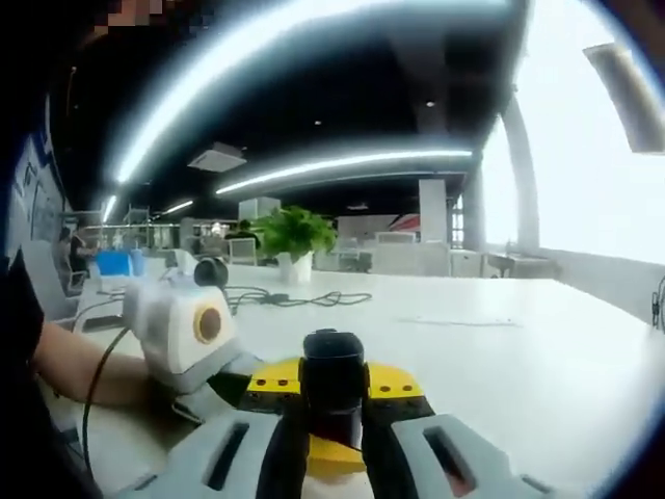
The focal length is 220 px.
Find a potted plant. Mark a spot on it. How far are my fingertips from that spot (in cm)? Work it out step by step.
Where the fingertips would meet: at (360, 345), depth: about 12.8 cm
Potted plant: at (291, 234), depth: about 81.7 cm
Ahead = object depth - fingertip depth = 81.7 - 12.8 = 68.9 cm
Right of the fingertips: about -20.5 cm
Down from the fingertips: about -13.7 cm
Total distance = sqrt(ahead^2 + right^2 + down^2) = sqrt(68.9^2 + (-20.5)^2 + (-13.7)^2) = 73.2 cm
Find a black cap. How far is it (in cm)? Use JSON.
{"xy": [333, 366], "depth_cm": 9.0}
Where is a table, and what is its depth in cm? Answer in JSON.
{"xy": [499, 364], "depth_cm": 22.4}
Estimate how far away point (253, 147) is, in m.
3.24
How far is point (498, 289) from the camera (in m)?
0.62
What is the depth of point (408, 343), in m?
0.34
